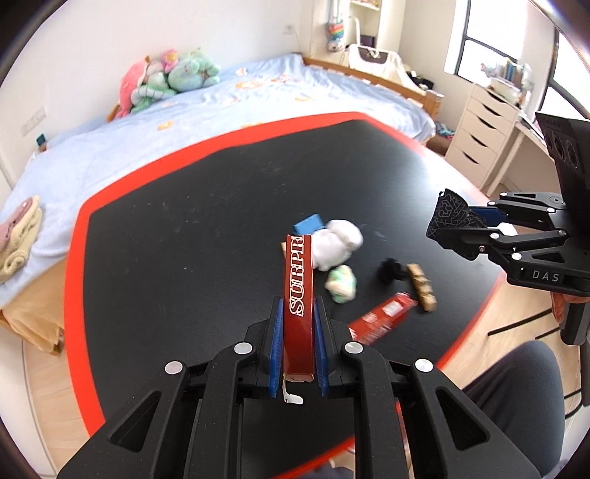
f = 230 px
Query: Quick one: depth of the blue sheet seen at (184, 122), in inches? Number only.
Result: 24.5
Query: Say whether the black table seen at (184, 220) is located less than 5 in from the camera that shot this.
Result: No
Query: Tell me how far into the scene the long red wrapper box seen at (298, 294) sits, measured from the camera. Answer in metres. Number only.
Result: 0.117
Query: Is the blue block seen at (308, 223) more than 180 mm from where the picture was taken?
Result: Yes
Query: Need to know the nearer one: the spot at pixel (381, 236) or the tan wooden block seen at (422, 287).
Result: tan wooden block seen at (422, 287)
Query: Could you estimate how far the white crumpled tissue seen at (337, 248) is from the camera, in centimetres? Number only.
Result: 21.4
